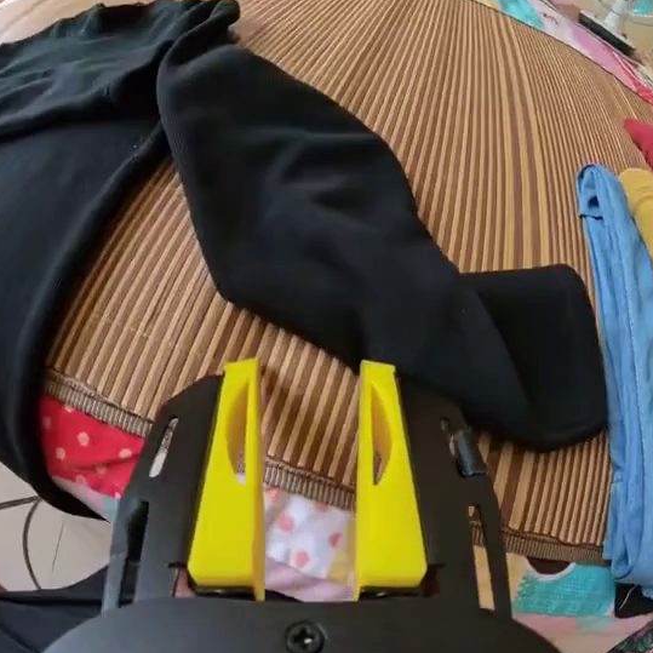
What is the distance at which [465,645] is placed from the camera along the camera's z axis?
1.43 inches

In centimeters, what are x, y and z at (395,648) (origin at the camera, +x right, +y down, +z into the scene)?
(1.2, 4.9, 3.7)

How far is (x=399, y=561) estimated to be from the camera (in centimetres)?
5.7

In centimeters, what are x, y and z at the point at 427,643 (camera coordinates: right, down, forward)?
(1.7, 4.9, 3.7)

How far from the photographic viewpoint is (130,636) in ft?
0.110

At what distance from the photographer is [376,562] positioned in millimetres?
57

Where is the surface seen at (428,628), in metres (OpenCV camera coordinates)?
(0.018, 0.048, 0.039)

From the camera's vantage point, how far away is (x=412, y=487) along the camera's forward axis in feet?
0.241

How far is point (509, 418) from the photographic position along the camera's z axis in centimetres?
13.3

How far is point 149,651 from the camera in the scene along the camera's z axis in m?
0.032

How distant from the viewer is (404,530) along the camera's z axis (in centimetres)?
6.3

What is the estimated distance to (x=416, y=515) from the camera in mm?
67
